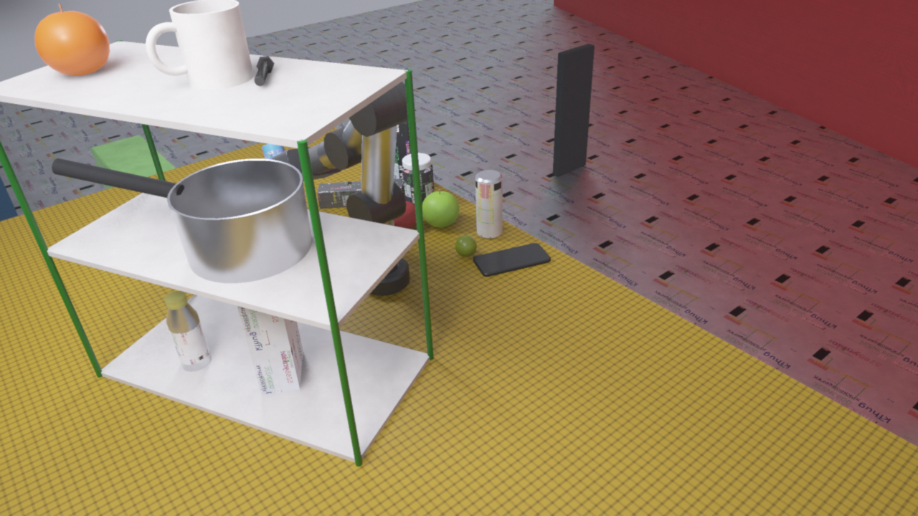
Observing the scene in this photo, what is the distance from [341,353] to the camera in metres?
0.79

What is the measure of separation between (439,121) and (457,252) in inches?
104.44

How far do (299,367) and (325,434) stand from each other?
136mm

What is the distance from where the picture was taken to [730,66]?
4.13 m

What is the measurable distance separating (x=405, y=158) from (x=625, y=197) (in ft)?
5.81

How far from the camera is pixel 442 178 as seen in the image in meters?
3.22

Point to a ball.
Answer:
(465, 246)

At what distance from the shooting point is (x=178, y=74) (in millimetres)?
780

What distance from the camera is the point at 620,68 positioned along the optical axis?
4.51 metres

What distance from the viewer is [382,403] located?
38.64 inches

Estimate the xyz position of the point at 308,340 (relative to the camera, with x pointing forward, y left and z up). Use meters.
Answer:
(1.108, 0.248, -0.137)

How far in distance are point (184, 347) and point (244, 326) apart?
0.522 feet

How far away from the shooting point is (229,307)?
1192 mm

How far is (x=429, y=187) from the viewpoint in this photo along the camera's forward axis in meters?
1.47

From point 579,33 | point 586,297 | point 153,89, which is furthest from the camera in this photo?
point 579,33

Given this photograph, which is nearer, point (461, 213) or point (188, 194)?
point (188, 194)

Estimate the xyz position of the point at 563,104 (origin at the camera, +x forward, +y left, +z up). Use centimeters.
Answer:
(299.7, -46.6, 68.8)

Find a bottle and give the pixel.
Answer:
(186, 332)

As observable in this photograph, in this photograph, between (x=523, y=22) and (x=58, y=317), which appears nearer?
(x=58, y=317)
